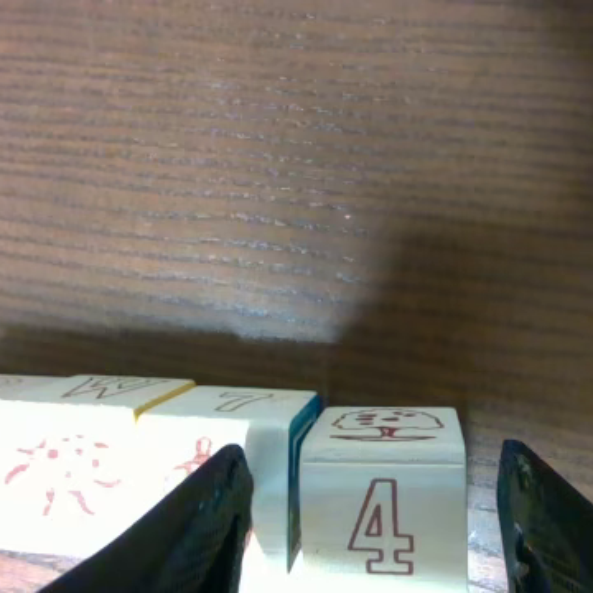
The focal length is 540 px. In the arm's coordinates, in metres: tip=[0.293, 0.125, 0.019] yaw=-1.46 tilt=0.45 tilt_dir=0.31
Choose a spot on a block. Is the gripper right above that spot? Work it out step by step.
Block: at (381, 462)
Where the gripper would land: (362, 490)
Offset right in the picture ≈ 0.004 m
Offset up in the picture ≈ 0.005 m
Picture right, in the arm's axes = (cos(yaw), sin(yaw)) = (cos(-1.46), sin(-1.46)) = (0.111, -0.994)
Picture up, in the arm's axes = (-sin(yaw), cos(yaw)) = (0.994, 0.111)
Move = offset right × picture right + offset up × picture up = 0.004 × (0.111, -0.994) + 0.005 × (0.994, 0.111) = (0.005, -0.003) m
Target = tip + move = (0.293, 0.125) + (0.005, -0.003) = (0.298, 0.122) m
Distance to move = √(0.005² + (-0.003)²) = 0.006 m
Lined up (within 0.02 m)? 0.006 < 0.02, so yes
